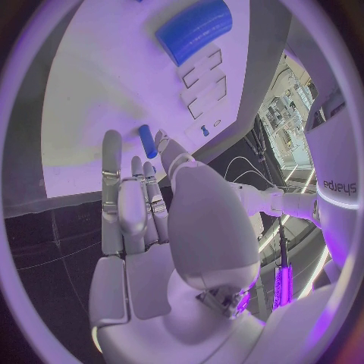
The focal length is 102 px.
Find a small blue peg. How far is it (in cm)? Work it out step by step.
Pixel: (148, 141)
Endpoints: (142, 125), (153, 158)
Span in the image = √((153 − 142)² + (158 − 125)²) = 35 px
Actual span ≈ 4.4 cm
Depth = focal length × actual span / span in the image = 102 × 4.4 / 35 = 12.8 cm
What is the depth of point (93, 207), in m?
0.554
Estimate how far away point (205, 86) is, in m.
0.113
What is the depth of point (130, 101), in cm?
9.8
